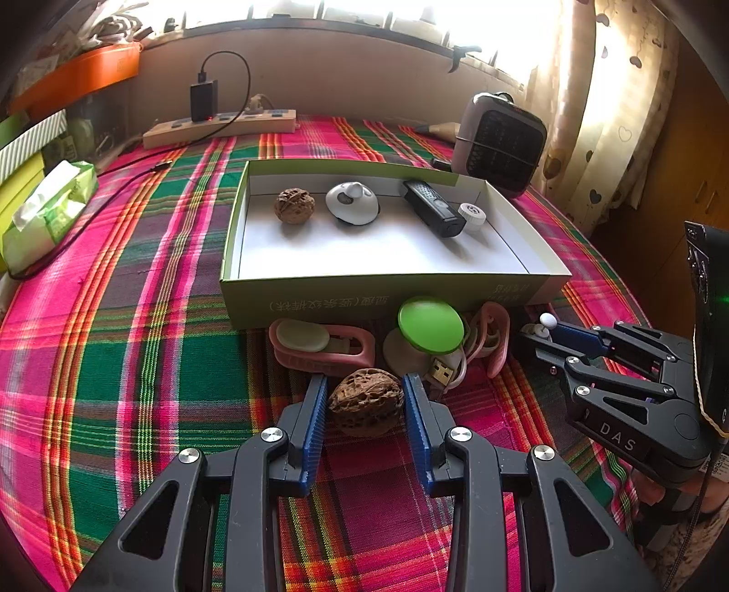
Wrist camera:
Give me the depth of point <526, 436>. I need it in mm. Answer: Around 127 millimetres
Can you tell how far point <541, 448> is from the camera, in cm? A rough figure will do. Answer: Around 6 centimetres
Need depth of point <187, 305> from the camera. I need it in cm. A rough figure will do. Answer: Around 14 centimetres
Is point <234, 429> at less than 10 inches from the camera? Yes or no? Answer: Yes
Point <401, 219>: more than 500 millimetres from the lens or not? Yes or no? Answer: No
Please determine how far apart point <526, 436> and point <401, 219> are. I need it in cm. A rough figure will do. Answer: Around 19 centimetres
